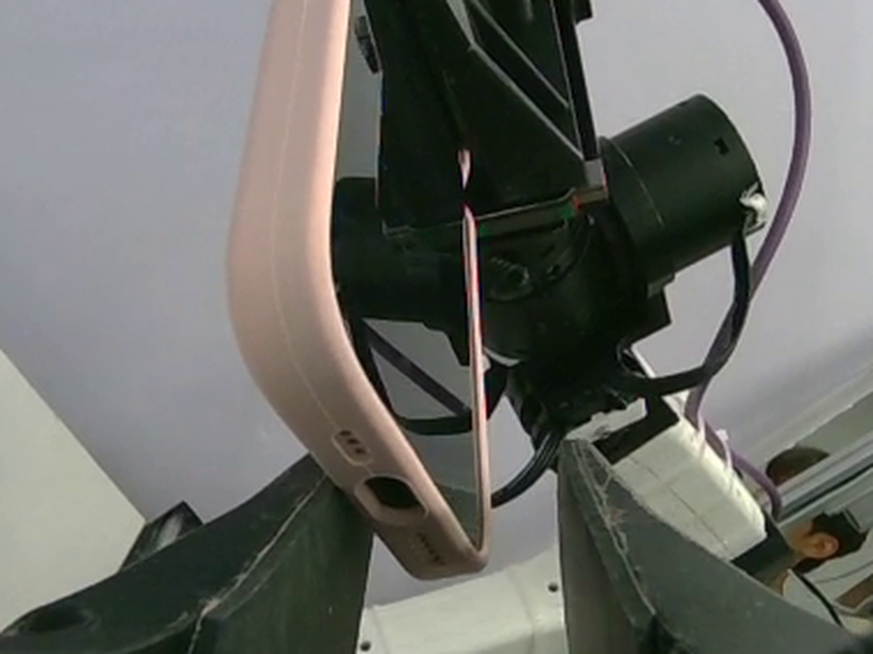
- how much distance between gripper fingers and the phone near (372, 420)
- About 4.8 cm.
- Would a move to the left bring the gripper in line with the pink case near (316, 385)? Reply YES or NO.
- YES.
